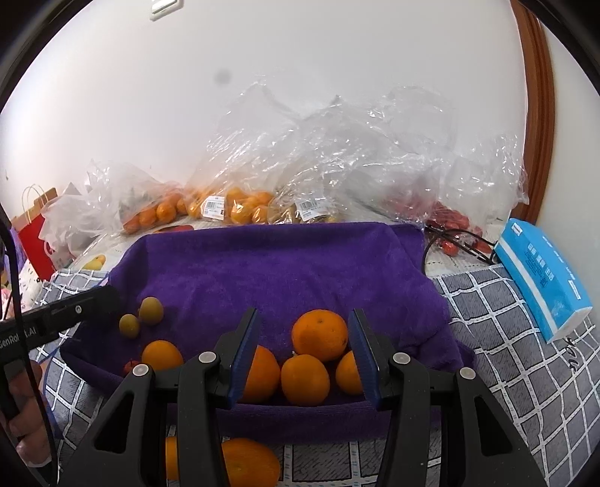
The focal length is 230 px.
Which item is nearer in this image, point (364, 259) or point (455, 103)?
point (364, 259)

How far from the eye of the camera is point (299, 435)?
105 millimetres

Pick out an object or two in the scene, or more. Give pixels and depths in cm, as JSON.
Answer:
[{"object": "purple towel", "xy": [285, 262], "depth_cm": 25.9}]

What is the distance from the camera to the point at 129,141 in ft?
1.23

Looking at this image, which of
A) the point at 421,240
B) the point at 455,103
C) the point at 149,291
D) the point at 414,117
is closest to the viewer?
the point at 414,117

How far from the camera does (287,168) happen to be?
33.7cm

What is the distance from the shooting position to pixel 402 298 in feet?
0.62

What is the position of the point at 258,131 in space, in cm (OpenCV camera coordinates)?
(-7.2, -19.3, 31.7)

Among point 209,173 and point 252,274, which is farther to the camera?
point 209,173

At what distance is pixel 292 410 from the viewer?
4.12 inches

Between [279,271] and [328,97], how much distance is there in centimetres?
30.4

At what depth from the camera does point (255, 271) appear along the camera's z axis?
9.90 inches

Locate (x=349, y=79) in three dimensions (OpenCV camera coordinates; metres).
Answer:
(0.076, -0.298, 0.302)

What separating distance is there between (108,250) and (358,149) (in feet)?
1.46

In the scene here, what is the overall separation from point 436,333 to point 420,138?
184mm

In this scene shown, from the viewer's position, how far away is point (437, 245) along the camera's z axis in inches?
10.95

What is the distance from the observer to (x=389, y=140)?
0.634 feet

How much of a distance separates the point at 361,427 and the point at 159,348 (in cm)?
14.9
